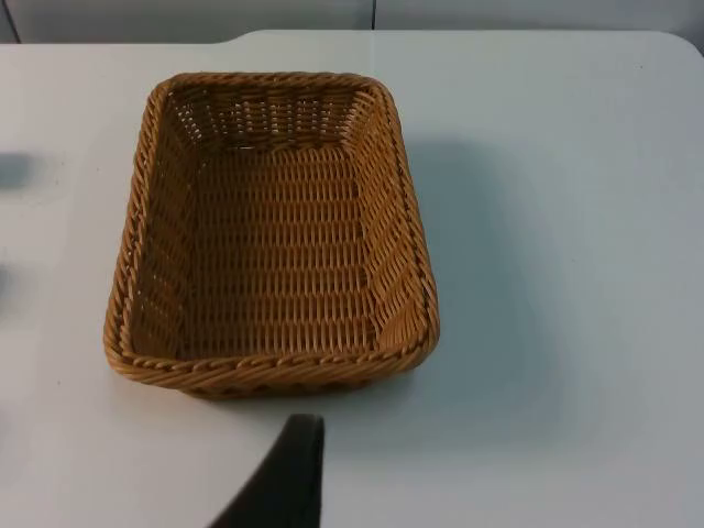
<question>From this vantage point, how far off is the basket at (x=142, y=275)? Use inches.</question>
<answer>around 16.4 in</answer>
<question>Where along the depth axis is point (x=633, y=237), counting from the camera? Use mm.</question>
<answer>around 539 mm</answer>
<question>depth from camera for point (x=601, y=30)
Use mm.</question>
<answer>around 774 mm</answer>
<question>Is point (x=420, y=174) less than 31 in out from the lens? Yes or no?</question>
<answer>yes</answer>
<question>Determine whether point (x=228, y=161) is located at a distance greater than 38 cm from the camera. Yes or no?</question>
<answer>yes</answer>
